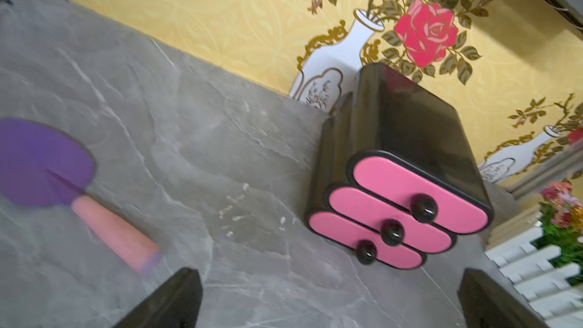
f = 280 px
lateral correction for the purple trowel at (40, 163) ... left
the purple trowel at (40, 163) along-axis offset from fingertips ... 0.181 metres
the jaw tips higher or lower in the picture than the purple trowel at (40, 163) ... lower
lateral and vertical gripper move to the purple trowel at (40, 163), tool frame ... left 0.300 metres; down 0.074 metres
